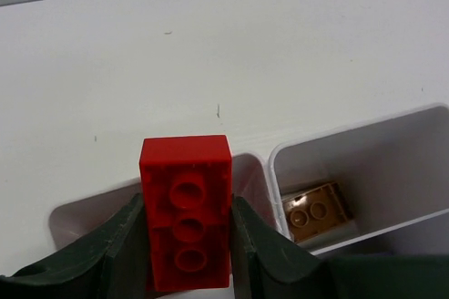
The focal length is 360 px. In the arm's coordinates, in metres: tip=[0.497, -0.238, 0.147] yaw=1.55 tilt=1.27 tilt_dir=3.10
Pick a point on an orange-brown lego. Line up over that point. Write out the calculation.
Orange-brown lego: pixel (315, 211)
Going straight down, the gripper lands at: (190, 205)
Error right in the picture ≈ 0.092 m
Error up in the picture ≈ 0.026 m
Picture right, in the arm's axes = (cos(yaw), sin(yaw)) = (cos(1.55), sin(1.55)) = (0.021, 1.000)
Picture up, in the arm's axes = (-sin(yaw), cos(yaw)) = (-1.000, 0.021)
Move = error right × picture right + error up × picture up = 0.092 × (0.021, 1.000) + 0.026 × (-1.000, 0.021) = (-0.024, 0.093) m
Goal = tip + move = (0.497, -0.238) + (-0.024, 0.093) = (0.473, -0.145) m
Length of the move = √((-0.024)² + 0.093²) = 0.096 m
Lined up before moving (within 0.02 m)? 0.096 ≥ 0.02, so no
